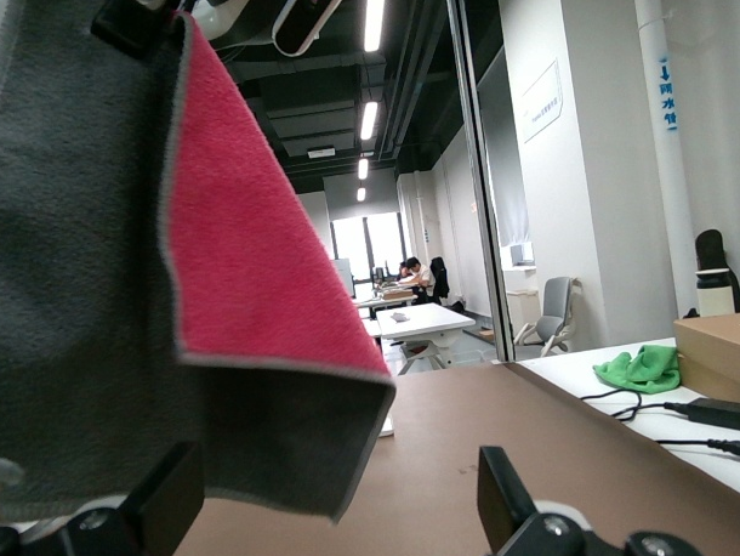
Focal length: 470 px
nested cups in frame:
false
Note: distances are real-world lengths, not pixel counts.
range point x=580, y=213 to point x=642, y=108:
0.64m
camera range to point x=700, y=78:
2.46m
